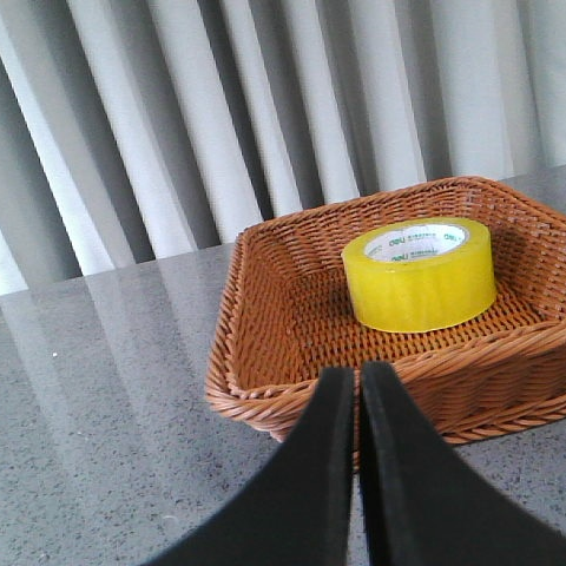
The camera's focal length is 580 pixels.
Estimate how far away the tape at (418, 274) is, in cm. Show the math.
Actual span ≈ 10.3 cm
Edges: (348, 287), (492, 263)
Span in pixels = √((492 − 348)² + (287 − 263)²) = 146 px
Depth = focal length × actual span / span in pixels = 580 × 10.3 / 146 = 40.9 cm
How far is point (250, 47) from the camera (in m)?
0.654
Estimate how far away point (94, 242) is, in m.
0.680
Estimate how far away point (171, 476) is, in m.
0.312
